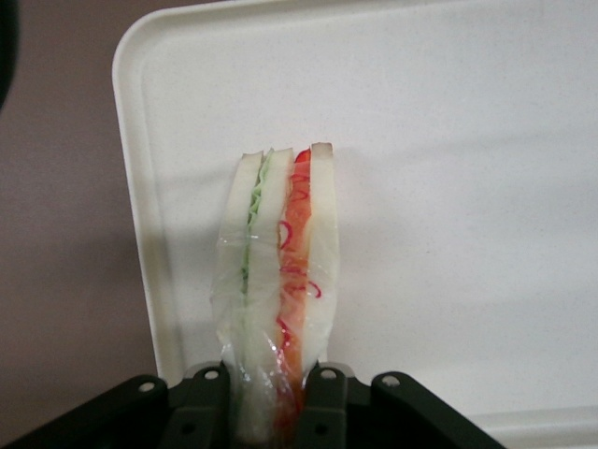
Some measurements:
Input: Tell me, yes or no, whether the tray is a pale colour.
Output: Yes, it's whitish.
Input: From where the camera is, is the surface at [407, 263] the more distant one compared to the sandwich seen at [277, 281]? (Y/N)
Output: Y
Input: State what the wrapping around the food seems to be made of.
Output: It seems to be made of thin, clear plastic film.
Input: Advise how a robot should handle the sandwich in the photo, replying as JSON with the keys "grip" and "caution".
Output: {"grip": "light and even on both sides", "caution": "avoid squashing the soft bread and filling"}
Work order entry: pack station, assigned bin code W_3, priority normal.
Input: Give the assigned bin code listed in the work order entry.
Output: The assigned bin code is W_3.
